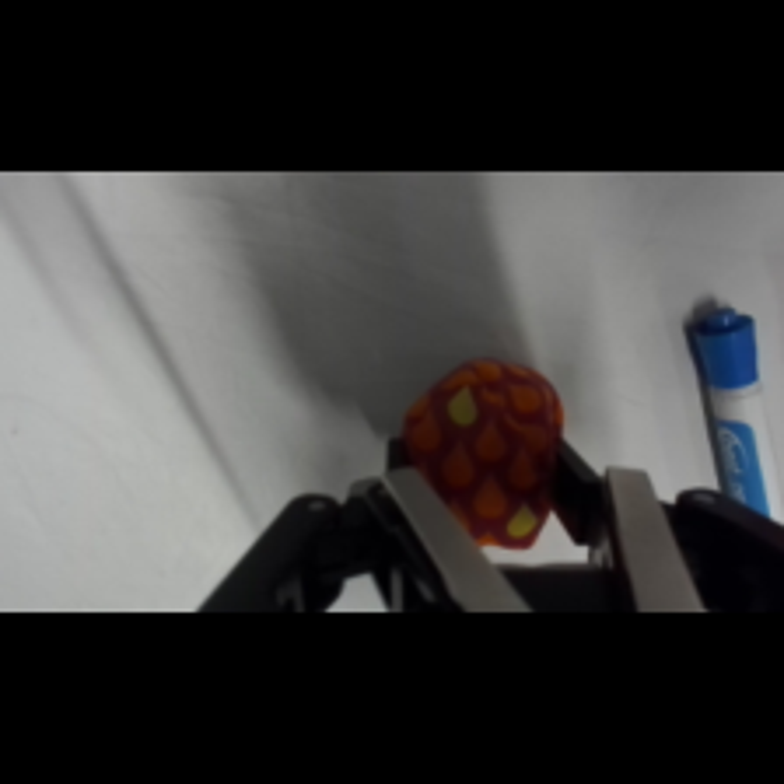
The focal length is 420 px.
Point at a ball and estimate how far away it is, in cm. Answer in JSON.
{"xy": [488, 453], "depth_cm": 13.1}
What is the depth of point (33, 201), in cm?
15.3
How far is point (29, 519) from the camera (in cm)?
19.8
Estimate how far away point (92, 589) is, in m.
0.212
